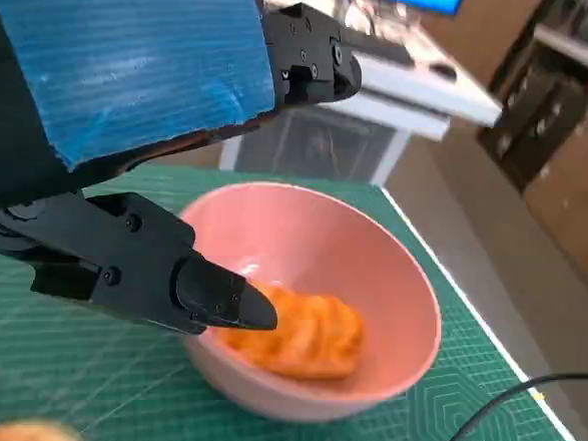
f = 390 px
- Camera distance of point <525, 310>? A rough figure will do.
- 5 ft.
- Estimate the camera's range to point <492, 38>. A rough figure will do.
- 8 ft.
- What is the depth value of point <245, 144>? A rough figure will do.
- 4 ft.
